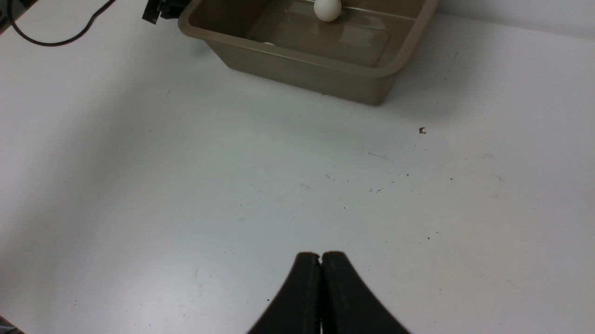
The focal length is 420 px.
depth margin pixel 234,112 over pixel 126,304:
11.9 centimeters
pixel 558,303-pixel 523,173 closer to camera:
pixel 558,303
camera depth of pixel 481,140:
48.8 centimeters
